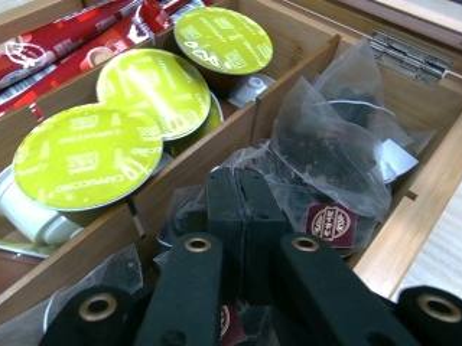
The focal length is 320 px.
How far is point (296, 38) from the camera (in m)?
0.181
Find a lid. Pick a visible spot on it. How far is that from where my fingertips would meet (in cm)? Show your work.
Where the fingertips would meet: pixel (229, 190), depth ≈ 11.2 cm
Lid: pixel (87, 156), depth ≈ 11.0 cm
Forward = object depth - fingertip depth = 11.0 - 11.2 = -0.2 cm
Right of the fingertips ≈ -5.0 cm
Down from the fingertips ≈ -1.2 cm
Distance = sqrt(forward^2 + right^2 + down^2) = sqrt((-0.2)^2 + (-5.0)^2 + (-1.2)^2) = 5.1 cm
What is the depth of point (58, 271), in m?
0.099
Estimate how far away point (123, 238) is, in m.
0.118
